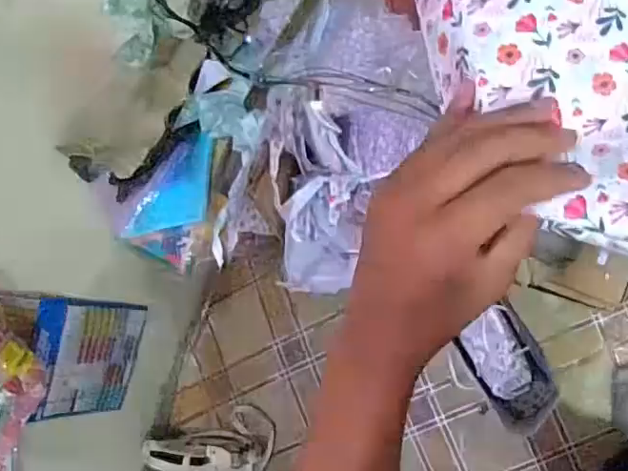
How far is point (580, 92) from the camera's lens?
0.28 metres

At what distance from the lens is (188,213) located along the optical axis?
0.93m

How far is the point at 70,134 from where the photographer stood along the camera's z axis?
956 millimetres

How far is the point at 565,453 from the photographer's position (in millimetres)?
1082

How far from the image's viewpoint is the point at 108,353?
3.965 ft

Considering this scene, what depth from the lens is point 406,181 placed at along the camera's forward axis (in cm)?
28.0

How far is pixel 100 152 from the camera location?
36.67 inches

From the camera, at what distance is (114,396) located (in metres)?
1.27
